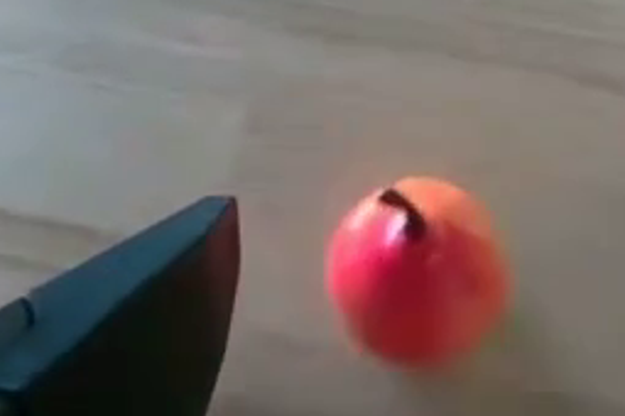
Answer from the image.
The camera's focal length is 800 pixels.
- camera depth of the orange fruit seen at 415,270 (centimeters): 12.8
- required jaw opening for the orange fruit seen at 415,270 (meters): 0.030
